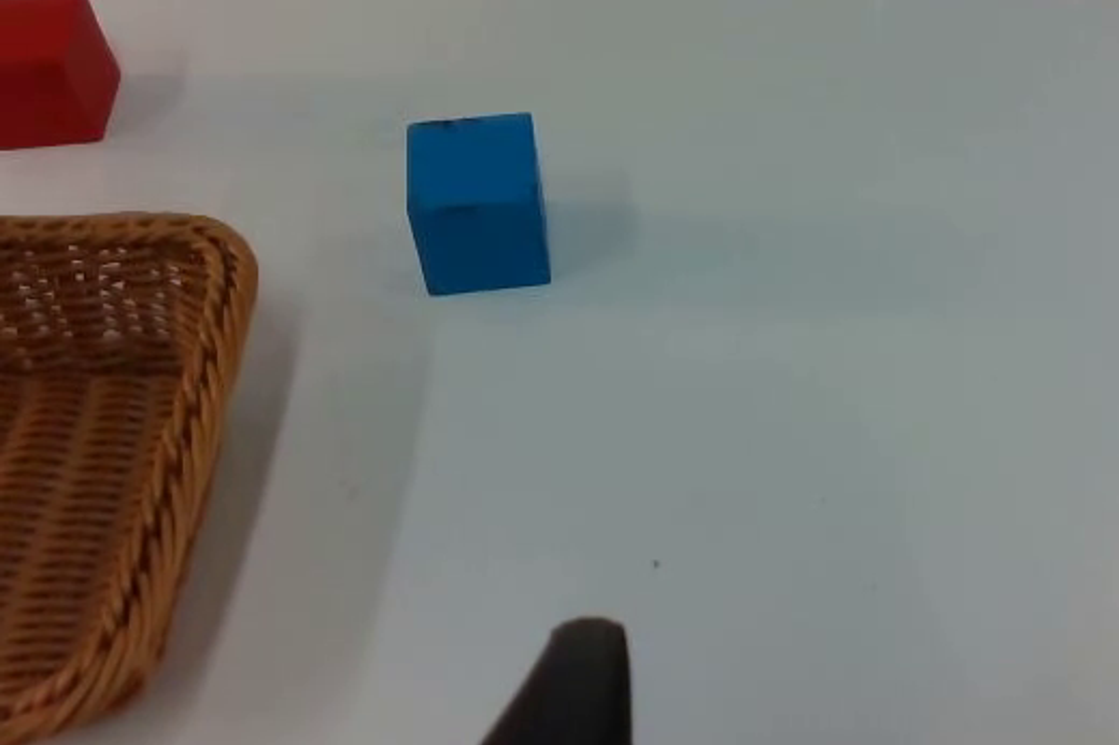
The red cube at (59, 72) is the target. Which way does the blue cube at (476, 201) have to move in the image to reach it, right or left?
left
If the gripper fingers can only open to 3.8 cm, is the blue cube at (476, 201) too wide to fit between them?
Yes
If the blue cube at (476, 201) is your reference, is the red cube at (59, 72) up or down in this image?
up
